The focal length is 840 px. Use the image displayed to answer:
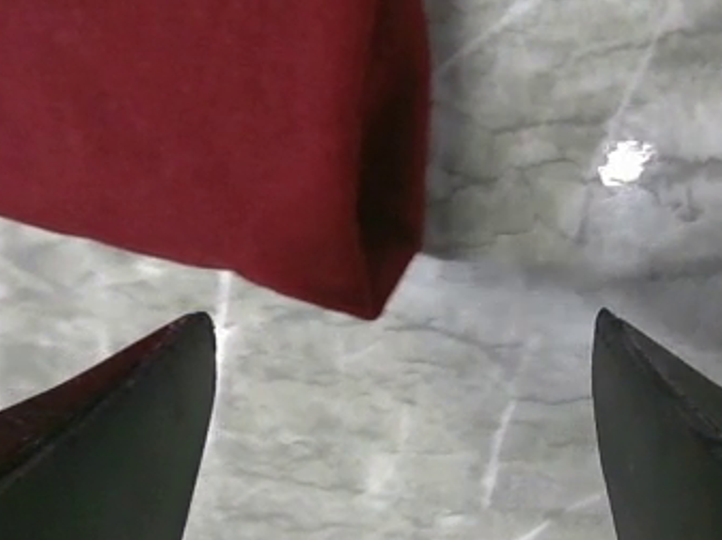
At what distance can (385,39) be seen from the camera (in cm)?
14.9

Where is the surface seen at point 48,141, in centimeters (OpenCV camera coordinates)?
(-7.0, -2.9, 19.3)

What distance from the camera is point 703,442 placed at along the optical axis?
0.282 feet

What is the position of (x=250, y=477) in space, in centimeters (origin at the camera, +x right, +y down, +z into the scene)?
(-2.9, 5.6, 23.2)

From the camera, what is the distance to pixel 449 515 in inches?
7.88

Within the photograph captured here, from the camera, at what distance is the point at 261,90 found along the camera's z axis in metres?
0.16

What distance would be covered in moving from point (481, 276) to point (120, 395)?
0.275 ft

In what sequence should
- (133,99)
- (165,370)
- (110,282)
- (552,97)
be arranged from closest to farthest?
1. (165,370)
2. (552,97)
3. (133,99)
4. (110,282)

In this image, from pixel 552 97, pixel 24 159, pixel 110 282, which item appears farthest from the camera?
pixel 110 282

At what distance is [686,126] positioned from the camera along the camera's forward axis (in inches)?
5.41

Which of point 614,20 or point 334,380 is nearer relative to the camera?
point 614,20

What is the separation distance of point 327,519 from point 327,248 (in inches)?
3.59

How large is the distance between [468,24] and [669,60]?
3.7cm

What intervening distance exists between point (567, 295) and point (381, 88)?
54 millimetres

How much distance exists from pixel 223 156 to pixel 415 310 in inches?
2.04

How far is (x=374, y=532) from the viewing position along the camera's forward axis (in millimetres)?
215

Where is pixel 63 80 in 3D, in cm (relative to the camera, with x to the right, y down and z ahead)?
(-6.4, -4.1, 18.4)

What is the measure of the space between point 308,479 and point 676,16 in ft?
0.48

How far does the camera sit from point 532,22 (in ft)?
0.47

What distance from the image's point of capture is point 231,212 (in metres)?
0.17

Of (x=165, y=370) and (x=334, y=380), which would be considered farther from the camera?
(x=334, y=380)

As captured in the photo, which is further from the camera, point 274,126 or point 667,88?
point 274,126

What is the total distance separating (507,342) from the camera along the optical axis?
173 mm
